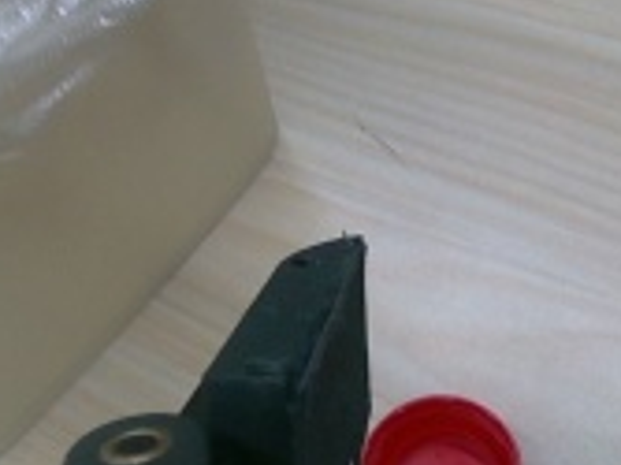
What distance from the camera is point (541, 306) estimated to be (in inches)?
7.54

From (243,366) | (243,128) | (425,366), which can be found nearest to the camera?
(243,366)

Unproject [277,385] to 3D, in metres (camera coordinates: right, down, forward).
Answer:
(-0.002, 0.013, 0.072)

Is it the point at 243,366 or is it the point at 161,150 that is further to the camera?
the point at 161,150

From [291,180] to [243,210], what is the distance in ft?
0.052

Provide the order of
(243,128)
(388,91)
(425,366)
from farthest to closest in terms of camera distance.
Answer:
(388,91) → (243,128) → (425,366)

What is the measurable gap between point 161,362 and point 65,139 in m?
0.061

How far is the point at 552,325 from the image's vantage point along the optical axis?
18.8cm

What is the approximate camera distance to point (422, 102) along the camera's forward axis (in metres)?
0.243

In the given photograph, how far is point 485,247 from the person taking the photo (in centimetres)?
20.6

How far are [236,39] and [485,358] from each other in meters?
0.098

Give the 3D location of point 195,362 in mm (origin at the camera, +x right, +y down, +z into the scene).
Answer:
(-26, 31, 203)

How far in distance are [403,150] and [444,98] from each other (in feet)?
0.078

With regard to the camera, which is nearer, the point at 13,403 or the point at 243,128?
the point at 13,403

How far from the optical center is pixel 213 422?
0.074 m

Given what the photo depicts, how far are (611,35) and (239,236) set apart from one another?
132mm

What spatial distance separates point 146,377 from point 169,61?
7.4cm

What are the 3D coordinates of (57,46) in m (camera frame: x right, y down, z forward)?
(-0.036, -0.028, 0.131)

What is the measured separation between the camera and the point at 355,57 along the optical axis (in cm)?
26.0

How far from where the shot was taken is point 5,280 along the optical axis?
0.573 feet

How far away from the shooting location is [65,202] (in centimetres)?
17.9

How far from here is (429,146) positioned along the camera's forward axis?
0.759 feet

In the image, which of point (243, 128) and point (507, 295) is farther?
point (243, 128)
